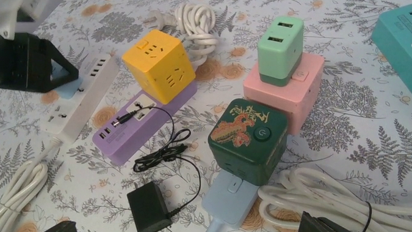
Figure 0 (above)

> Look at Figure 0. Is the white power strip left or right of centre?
Left.
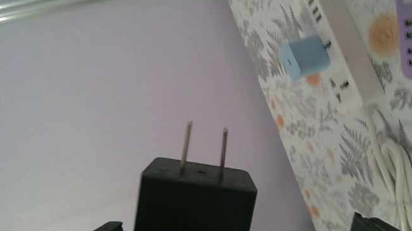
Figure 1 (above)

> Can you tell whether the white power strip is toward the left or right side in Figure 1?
Right.
